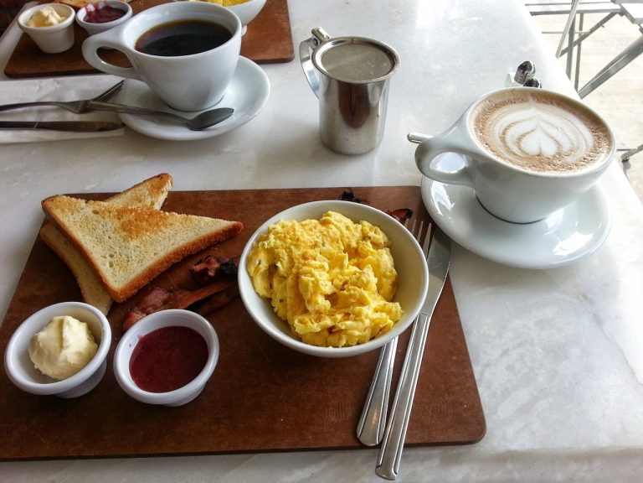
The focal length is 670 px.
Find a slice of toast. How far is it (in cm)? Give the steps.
Location: (133, 239)
Edge pixels: (61, 231), (235, 234)
Apparent span = √((235 - 61)² + (234 - 231)²) = 174 px
Real span ≈ 13.4 cm
Depth = focal length · real span / apparent span = 670 · 13.4 / 174 = 51.6 cm
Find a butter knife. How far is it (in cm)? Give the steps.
Location: (413, 361)
Edge pixels: (383, 477), (443, 233)
Apparent span = √((443 - 383)² + (477 - 233)²) = 251 px
Real span ≈ 16.5 cm
Depth = focal length · real span / apparent span = 670 · 16.5 / 251 = 44.0 cm
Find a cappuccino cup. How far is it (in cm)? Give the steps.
Location: (522, 151)
Edge pixels: (415, 156), (614, 148)
Apparent span = √((614 - 415)² + (156 - 148)²) = 199 px
Real span ≈ 14.7 cm
Depth = focal length · real span / apparent span = 670 · 14.7 / 199 = 49.5 cm
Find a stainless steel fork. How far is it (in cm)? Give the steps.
Location: (383, 375)
Edge pixels: (367, 445), (422, 222)
Apparent span = √((422 - 367)² + (445 - 222)²) = 230 px
Real span ≈ 14.7 cm
Depth = focal length · real span / apparent span = 670 · 14.7 / 230 = 42.8 cm
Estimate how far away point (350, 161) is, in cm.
59.5
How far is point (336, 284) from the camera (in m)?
0.447
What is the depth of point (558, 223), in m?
0.519
